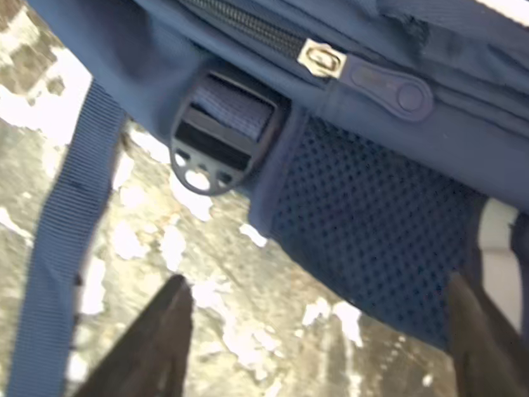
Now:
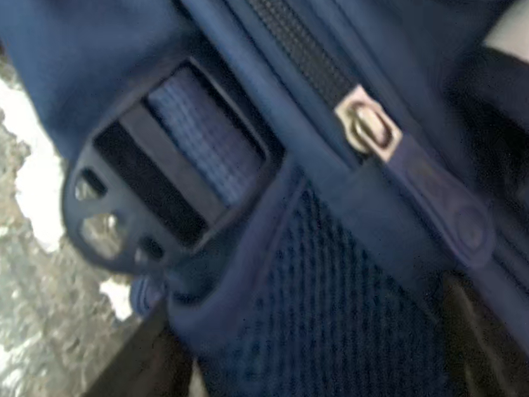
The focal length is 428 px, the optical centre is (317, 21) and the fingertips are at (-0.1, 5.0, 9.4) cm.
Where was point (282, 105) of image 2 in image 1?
[271, 72]
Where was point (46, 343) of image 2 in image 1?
[224, 272]
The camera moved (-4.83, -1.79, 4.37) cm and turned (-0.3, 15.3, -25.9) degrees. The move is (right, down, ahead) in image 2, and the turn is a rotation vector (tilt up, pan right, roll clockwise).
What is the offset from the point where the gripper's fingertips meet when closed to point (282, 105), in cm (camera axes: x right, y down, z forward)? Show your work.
Same point in image 1: (271, 72)
Lens distortion: small
Without the rotation = (271, 72) rotated by (0.3, -15.3, 25.9) degrees = (134, 20)
Shift in x = 134 - 282 = -148 px
Pixels from centre = 134 - 317 = -183 px
Depth = (focal length × move right - pixels from centre × move ahead) / shift = (428 × (-4.83) - (-183) × 4.37) / (-148) = (-2067.24 - (-799.71)) / (-148) = -1267.53 / (-148) = 8.6 cm
Right of the camera = (x - centre x) × depth / focal length = (282 - 317) × 8.6 / 428 = -0.7 cm
Down from the camera = (y - centre y) × depth / focal length = (105 - 21) × 8.6 / 428 = 1.7 cm
From the fingertips = (right, down, depth) - fingertips = (-0.7, 1.7, 8.6) - (-0.1, 5.0, 9.4) = (-0.6, -3.3, -0.8) cm
If I closed now, would that point be between the fingertips? no
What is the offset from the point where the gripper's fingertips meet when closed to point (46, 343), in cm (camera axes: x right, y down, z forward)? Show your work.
Same point in image 1: (224, 272)
Lens distortion: small
Without the rotation = (224, 272) rotated by (0.3, -15.3, 25.9) degrees = (-22, 202)
Shift in y = 202 - 343 = -141 px
Pixels from centre = 202 - 21 = 181 px
Depth = (focal length × move down - pixels from centre × move ahead) / shift = (428 × (-1.79) - 181 × 4.37) / (-141) = (-766.12 - 790.97) / (-141) = -1557.09 / (-141) = 11.0 cm
Right of the camera ≈ -7.0 cm
Down from the camera ≈ 7.7 cm
From the fingertips = (right, down, depth) - fingertips = (-7.0, 7.7, 11.0) - (-0.1, 5.0, 9.4) = (-6.9, 2.7, 1.6) cm
If I closed now, would that point be between the fingertips? no
